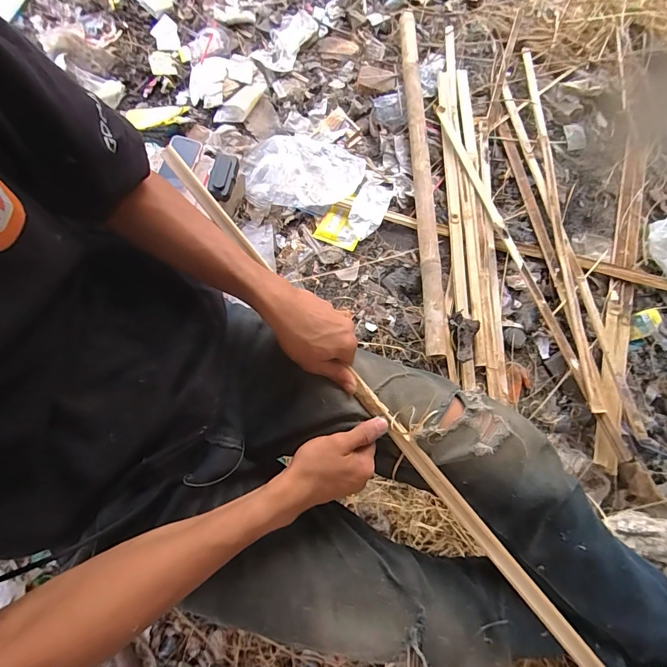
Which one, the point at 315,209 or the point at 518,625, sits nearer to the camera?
the point at 518,625

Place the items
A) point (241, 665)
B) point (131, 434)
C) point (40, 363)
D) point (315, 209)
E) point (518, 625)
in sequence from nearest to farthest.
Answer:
point (40, 363) < point (131, 434) < point (518, 625) < point (241, 665) < point (315, 209)

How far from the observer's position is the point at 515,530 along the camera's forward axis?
1.482 feet

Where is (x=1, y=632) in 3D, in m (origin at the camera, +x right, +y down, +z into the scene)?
(-0.256, 0.230, 0.290)

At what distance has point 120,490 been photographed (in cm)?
38.5

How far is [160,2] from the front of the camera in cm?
100.6

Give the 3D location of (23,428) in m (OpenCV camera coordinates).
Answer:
(-0.249, 0.076, 0.302)

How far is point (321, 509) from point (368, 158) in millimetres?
800

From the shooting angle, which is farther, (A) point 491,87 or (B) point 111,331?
(A) point 491,87

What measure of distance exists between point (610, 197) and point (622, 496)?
678mm

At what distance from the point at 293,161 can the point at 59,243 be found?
0.684m

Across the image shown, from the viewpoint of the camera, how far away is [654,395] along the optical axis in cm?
79.5

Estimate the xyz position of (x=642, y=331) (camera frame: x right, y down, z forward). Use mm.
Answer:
(670, -5, 816)

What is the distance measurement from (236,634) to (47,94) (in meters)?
0.795

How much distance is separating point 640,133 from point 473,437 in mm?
1011

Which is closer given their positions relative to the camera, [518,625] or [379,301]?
[518,625]

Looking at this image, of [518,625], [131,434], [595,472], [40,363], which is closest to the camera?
[40,363]

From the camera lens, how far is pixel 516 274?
84.0 centimetres

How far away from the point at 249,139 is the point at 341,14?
1.548 ft

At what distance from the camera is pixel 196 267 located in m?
0.404

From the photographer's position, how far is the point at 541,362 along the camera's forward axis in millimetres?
803

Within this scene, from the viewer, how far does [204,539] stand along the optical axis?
35.2 centimetres

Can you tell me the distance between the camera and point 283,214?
2.900 ft
